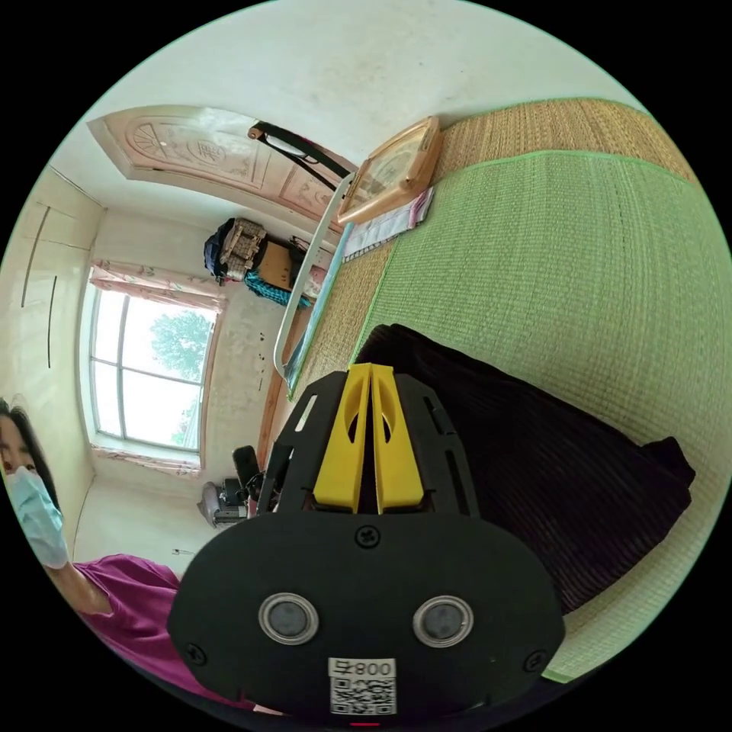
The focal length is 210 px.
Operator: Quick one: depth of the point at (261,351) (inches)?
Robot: 135.7 in.
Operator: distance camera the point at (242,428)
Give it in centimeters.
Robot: The camera is 362.3 cm from the point at (242,428).
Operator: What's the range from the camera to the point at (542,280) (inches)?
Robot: Roughly 10.4 in from the viewpoint.
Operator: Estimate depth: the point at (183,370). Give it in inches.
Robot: Depth: 115.9 in.
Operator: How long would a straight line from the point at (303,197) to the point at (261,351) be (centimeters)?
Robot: Approximately 261.2 cm.
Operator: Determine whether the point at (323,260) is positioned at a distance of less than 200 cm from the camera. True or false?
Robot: False
